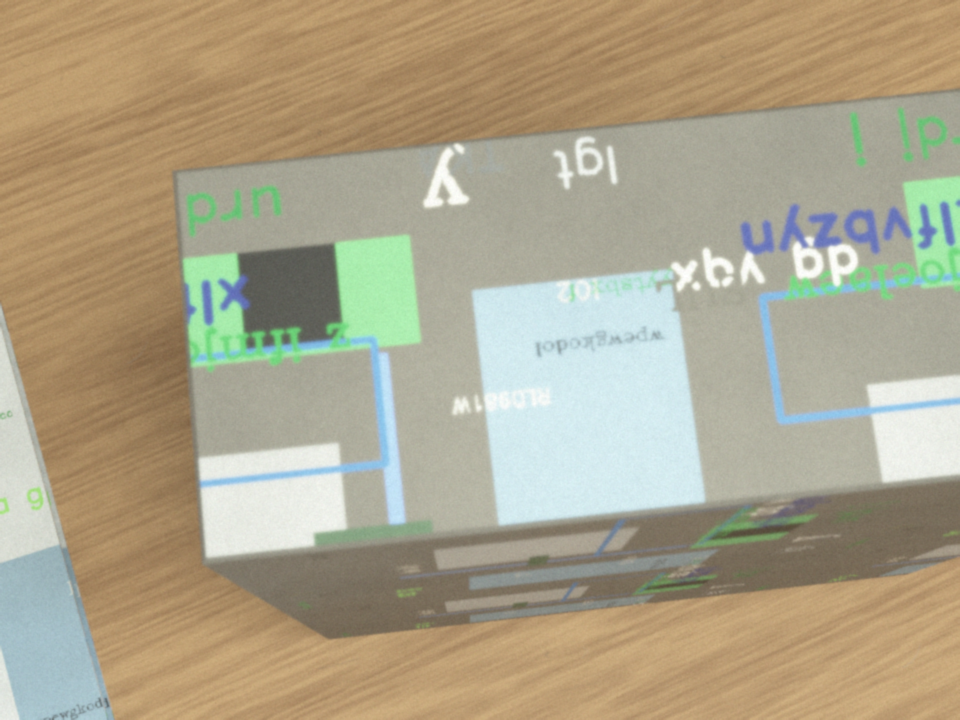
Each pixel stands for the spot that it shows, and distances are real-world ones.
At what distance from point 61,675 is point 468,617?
108 mm

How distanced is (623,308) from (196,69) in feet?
0.88

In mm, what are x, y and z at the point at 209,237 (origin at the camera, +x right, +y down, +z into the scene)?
(-40, -18, 243)

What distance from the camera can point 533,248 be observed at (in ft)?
0.80

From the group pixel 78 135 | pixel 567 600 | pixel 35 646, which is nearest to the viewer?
pixel 567 600

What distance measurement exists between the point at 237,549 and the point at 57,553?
22.0cm

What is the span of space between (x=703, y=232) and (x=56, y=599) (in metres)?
0.25

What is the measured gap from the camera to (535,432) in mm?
237

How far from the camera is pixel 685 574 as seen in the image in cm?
35.6

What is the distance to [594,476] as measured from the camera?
23.6cm

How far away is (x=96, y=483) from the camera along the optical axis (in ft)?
1.48

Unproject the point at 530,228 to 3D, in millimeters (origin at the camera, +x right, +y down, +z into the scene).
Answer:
(7, -19, 244)

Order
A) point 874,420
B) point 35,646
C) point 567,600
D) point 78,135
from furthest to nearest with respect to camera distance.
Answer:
point 78,135
point 35,646
point 567,600
point 874,420

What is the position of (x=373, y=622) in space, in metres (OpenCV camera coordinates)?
(-0.025, 0.062, 0.395)

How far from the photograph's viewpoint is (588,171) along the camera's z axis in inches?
9.68

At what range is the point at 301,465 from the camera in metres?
0.24

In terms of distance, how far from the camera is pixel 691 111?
18.72 inches

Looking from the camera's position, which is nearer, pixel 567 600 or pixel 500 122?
pixel 567 600

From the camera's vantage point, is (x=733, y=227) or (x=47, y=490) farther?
(x=47, y=490)

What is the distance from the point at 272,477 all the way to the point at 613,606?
0.719ft

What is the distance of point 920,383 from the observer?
9.42 inches

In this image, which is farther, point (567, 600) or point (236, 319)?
point (567, 600)

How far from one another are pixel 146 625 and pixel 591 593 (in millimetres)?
131
